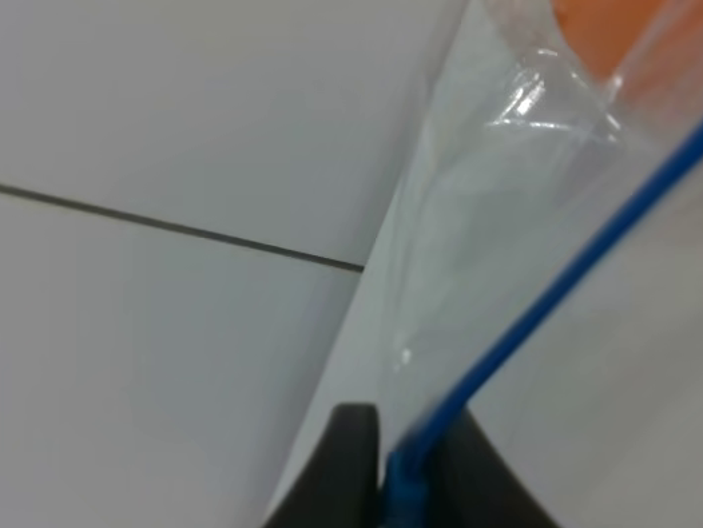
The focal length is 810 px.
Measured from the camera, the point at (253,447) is 0.37 metres away.
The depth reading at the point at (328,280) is 0.36 metres.
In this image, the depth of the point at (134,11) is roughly 0.31 metres.
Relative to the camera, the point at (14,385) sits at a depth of 0.34 metres.
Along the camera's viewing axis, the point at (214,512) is 0.37 metres out.
